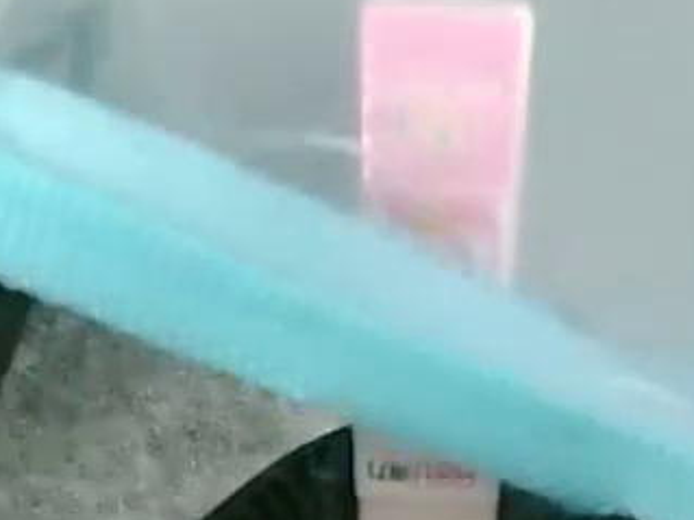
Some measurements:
Seen from the camera, the spot at pixel x=566, y=144 lies at a depth of 7.1 inches.
distance from the spot at pixel x=79, y=347 to the spot at pixel x=192, y=38 is roughly 2.8 inches
The spot at pixel x=323, y=518 has a depth from the camera of 4.5 inches.
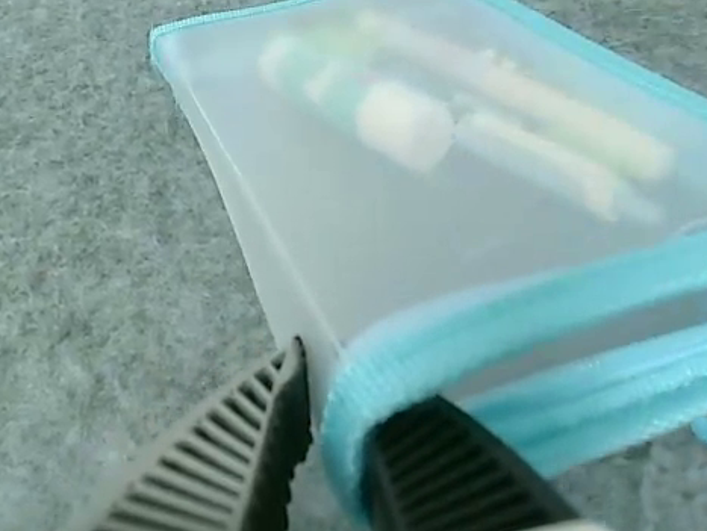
Seen from the camera, the pouch @ x=358, y=248 lies at a depth of 7.0 inches.
distance from the spot at pixel x=147, y=386 to the spot at pixel x=665, y=365 is roughly 5.2 inches
The spot at pixel x=689, y=23 has a depth from the camera of 9.1 inches.
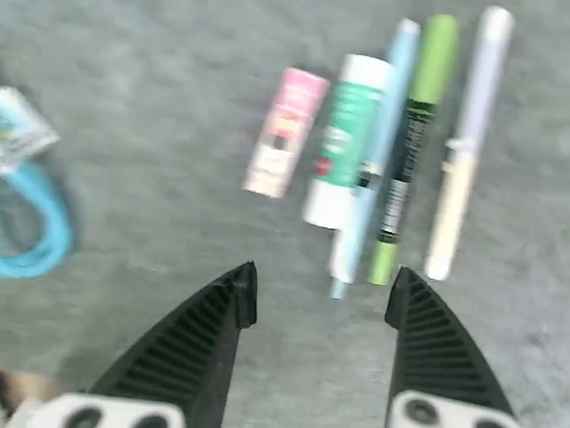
Seen from the camera, the light blue pen @ x=378, y=134 lies at a depth of 7.9 inches.
distance from the pale pen @ x=463, y=144 to the pink tube @ x=285, y=133 is roughly 3.8 inches
The pink tube @ x=285, y=133 has a depth from the camera of 7.4 inches.
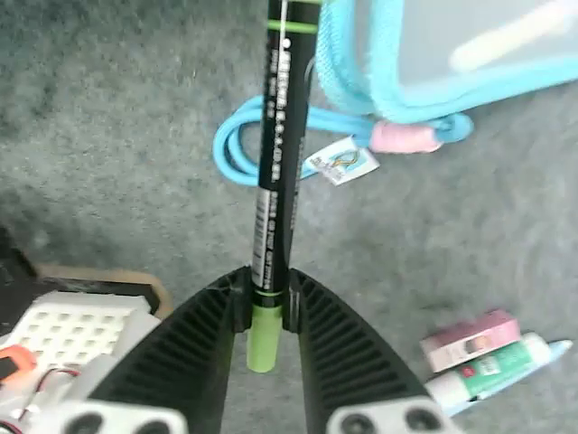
Seen from the camera, the small tag @ x=341, y=164 lies at a depth of 9.1 inches.
distance from the blue strap @ x=237, y=145 to the black pen @ x=275, y=136 is roughly 4.7 inches
The pink eraser @ x=470, y=333 has a depth from the camera of 10.3 inches.
